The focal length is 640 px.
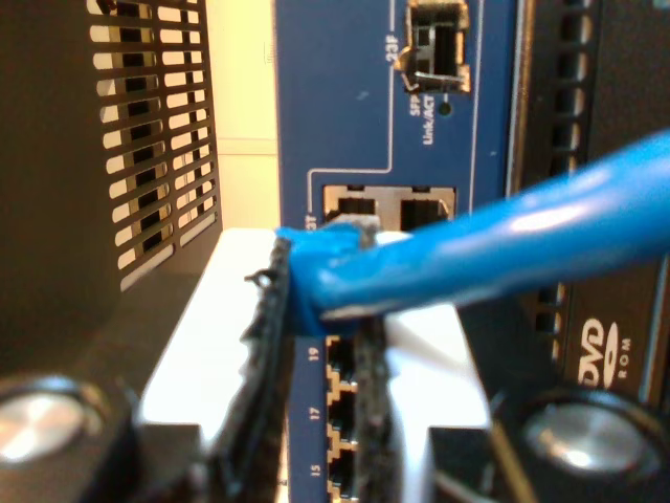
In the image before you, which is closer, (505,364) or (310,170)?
(505,364)

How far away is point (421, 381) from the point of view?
7.3 centimetres

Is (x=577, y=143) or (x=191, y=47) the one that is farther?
(x=191, y=47)

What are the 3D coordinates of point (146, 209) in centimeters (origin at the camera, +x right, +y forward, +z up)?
(-12.6, 41.1, 2.6)

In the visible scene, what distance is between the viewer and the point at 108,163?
363 mm

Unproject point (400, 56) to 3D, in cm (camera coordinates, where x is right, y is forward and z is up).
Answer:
(1.1, 11.9, 3.6)

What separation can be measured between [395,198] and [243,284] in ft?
0.152

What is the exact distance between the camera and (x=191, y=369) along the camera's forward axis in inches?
2.91

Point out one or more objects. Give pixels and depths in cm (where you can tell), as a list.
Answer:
- switch (347, 106): 12.3 cm
- cable (501, 246)

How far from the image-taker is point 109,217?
0.366 metres

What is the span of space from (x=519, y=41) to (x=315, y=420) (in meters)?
0.092

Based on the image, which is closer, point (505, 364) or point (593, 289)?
point (505, 364)

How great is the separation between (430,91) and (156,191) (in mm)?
336

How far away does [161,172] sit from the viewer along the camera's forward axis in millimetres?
432

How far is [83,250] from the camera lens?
0.343 meters

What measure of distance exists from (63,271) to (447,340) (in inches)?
11.45

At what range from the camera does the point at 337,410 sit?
5.70 inches

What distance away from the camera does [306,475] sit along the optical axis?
0.154m
